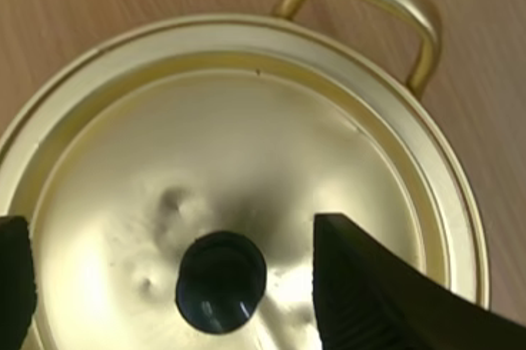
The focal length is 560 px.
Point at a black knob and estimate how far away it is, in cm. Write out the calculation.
Pixel: (222, 282)
Edge pixels: (211, 333), (231, 232)
Size in the image = √((231 − 211)² + (333 − 232)²) = 103 px
Physical size ≈ 2.9 cm
Depth = focal length × physical size / size in the image = 560 × 2.9 / 103 = 15.8 cm
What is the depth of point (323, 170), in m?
0.185
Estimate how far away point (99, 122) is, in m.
0.193
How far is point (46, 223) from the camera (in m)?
0.190
